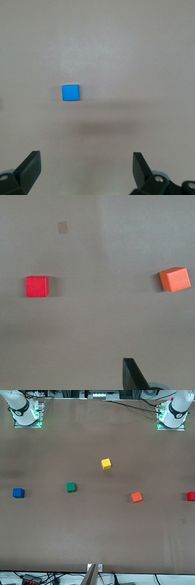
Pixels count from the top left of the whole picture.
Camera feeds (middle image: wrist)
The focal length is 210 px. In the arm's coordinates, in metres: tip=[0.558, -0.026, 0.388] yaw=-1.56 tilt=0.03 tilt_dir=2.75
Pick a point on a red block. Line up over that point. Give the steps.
Red block: pixel (36, 286)
Going straight down, the gripper lands at: (72, 289)
Offset right in the picture ≈ -0.083 m
Offset up in the picture ≈ 0.017 m
Picture right, in the arm's axes = (cos(yaw), sin(yaw)) = (cos(-1.56), sin(-1.56)) = (0.011, -1.000)
Picture up, in the arm's axes = (-sin(yaw), cos(yaw)) = (1.000, 0.011)
Move = offset right × picture right + offset up × picture up = -0.083 × (0.011, -1.000) + 0.017 × (1.000, 0.011) = (0.016, 0.083) m
Goal = tip + move = (0.558, -0.026) + (0.016, 0.083) = (0.574, 0.057) m
Length of the move = √(0.016² + 0.083²) = 0.085 m
Already lined up (within 0.02 m)? 0.085 ≥ 0.02, so no
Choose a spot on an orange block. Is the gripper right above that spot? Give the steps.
Orange block: pixel (174, 279)
Going straight down, the gripper lands at: (72, 289)
Offset right in the picture ≈ 0.245 m
Offset up in the picture ≈ 0.027 m
Picture right, in the arm's axes = (cos(yaw), sin(yaw)) = (cos(-1.56), sin(-1.56)) = (0.011, -1.000)
Picture up, in the arm's axes = (-sin(yaw), cos(yaw)) = (1.000, 0.011)
Move = offset right × picture right + offset up × picture up = 0.245 × (0.011, -1.000) + 0.027 × (1.000, 0.011) = (0.030, -0.245) m
Goal = tip + move = (0.558, -0.026) + (0.030, -0.245) = (0.588, -0.271) m
Length of the move = √(0.030² + (-0.245)²) = 0.247 m
Lined up (within 0.02 m)? 0.247 ≥ 0.02, so no
